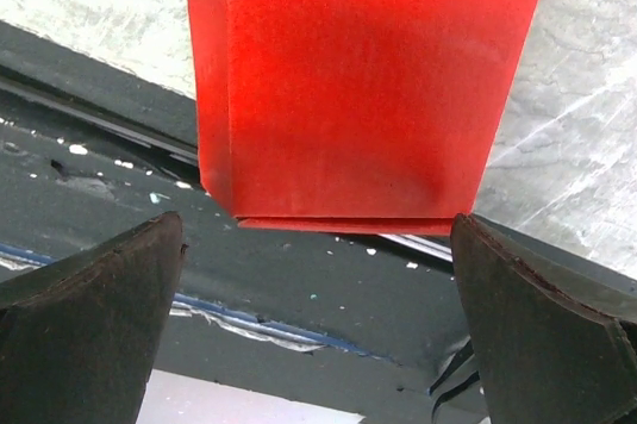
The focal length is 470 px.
**Question:** Tell me which way, left or right, the TCP should go for the red card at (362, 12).
**Answer:** Right.

**Question:** camera to the red card distance pls
**Answer:** 0.121 metres.

